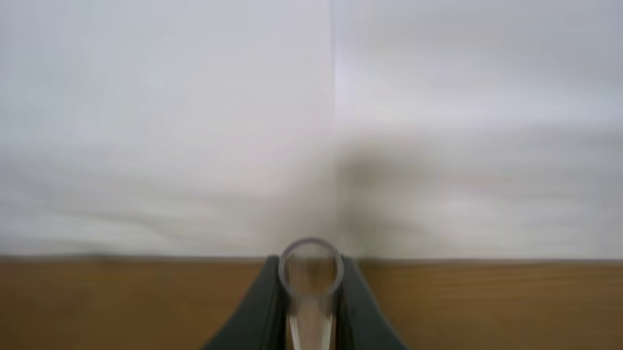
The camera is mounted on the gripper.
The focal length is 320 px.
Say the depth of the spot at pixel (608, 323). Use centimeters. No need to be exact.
34 cm
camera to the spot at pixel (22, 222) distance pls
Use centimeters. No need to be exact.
42 cm
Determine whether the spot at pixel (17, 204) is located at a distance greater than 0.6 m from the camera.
No
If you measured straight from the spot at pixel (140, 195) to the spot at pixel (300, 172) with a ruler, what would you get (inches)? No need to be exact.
8 in
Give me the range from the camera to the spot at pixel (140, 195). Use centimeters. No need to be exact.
36 cm
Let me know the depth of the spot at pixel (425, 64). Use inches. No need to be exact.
9 in
